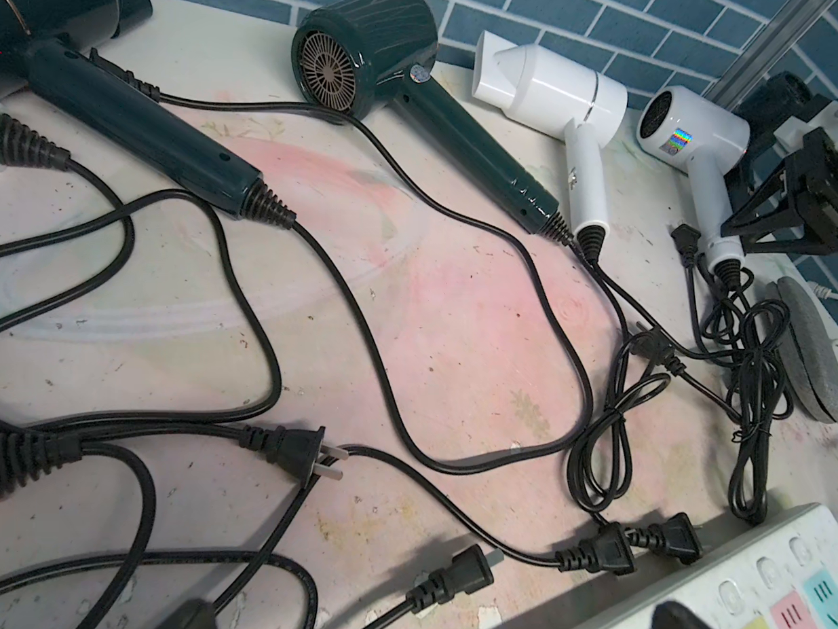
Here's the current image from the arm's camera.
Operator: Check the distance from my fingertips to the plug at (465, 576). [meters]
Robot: 0.134
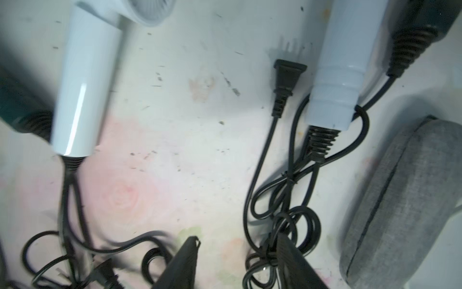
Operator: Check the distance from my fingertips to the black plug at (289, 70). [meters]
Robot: 0.133
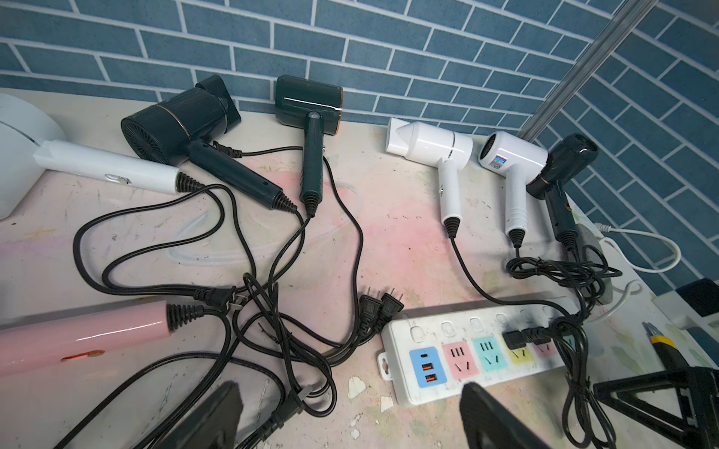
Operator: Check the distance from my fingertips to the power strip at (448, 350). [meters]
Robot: 0.217
